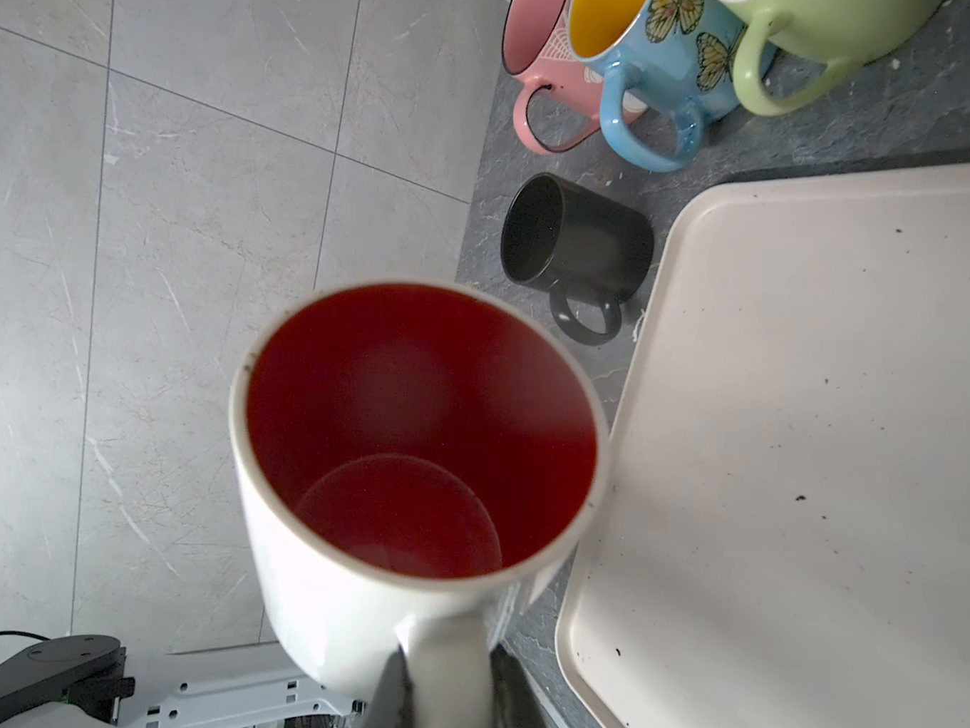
Please tell me the depth of the blue butterfly mug at pixel (652, 33) as seen from the camera.
Answer: Looks like 28.0 cm.
Measure longest side of the black mug at pixel (576, 240).
Answer: It comes to about 12.1 cm.
Guess how far the black mug at pixel (576, 240) is from the lens.
Answer: It's about 35.0 cm away.
